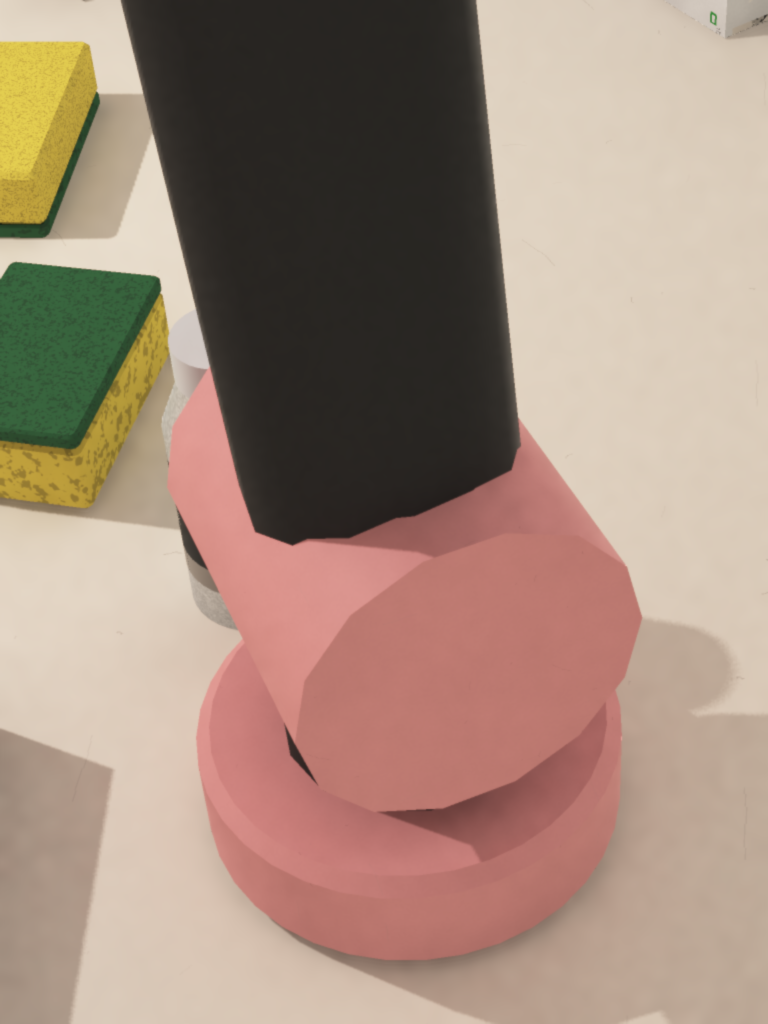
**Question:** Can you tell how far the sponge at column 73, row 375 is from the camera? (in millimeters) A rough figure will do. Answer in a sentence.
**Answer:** Along the camera's viewing axis, the sponge at column 73, row 375 is 642 mm out.

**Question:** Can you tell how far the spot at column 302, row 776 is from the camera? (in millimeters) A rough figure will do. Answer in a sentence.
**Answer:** Along the camera's viewing axis, the spot at column 302, row 776 is 512 mm out.

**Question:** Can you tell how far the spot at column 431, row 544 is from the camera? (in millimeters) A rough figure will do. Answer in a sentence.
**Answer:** Along the camera's viewing axis, the spot at column 431, row 544 is 423 mm out.

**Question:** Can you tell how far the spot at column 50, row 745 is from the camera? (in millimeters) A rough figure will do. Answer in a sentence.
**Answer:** Along the camera's viewing axis, the spot at column 50, row 745 is 571 mm out.

